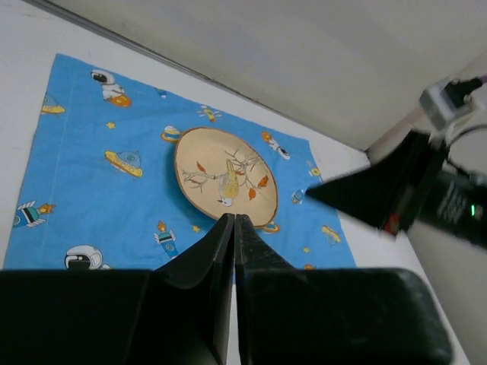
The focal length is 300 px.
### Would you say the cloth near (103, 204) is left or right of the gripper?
Left

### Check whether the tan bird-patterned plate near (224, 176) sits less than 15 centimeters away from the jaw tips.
No

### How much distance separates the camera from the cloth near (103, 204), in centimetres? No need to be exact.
36 centimeters

